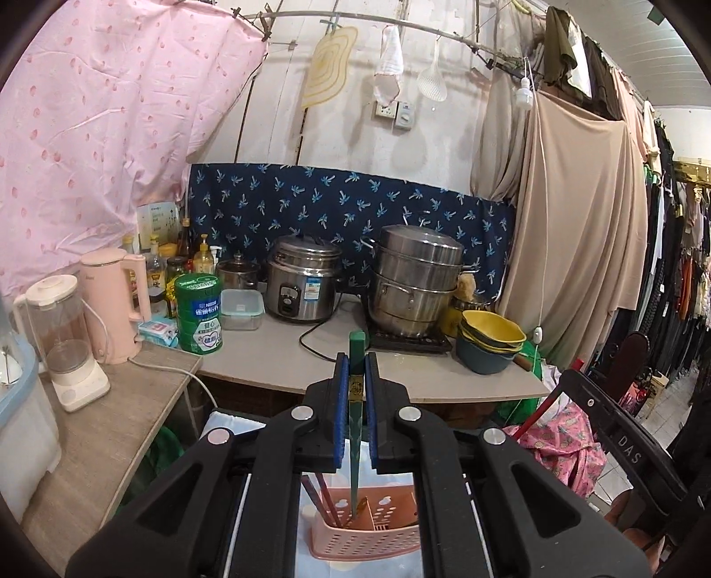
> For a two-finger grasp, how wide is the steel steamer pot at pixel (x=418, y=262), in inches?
10.4 inches
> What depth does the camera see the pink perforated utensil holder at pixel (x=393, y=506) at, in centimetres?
29.0 centimetres
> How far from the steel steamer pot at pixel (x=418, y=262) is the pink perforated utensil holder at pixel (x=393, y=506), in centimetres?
60.9 centimetres
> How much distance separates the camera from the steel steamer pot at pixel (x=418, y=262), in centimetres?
75.1 centimetres
